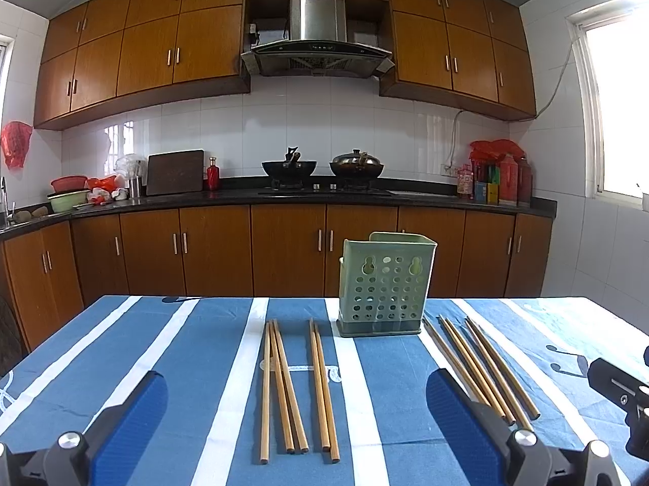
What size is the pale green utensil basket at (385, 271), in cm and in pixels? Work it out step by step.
Real span ≈ 15.3 cm
Opposite edges: (384, 335), (389, 232)
Span in pixels = √((389 - 384)² + (335 - 232)²) = 103 px
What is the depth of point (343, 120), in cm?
183.3
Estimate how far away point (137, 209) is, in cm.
145.7
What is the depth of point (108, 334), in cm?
41.8
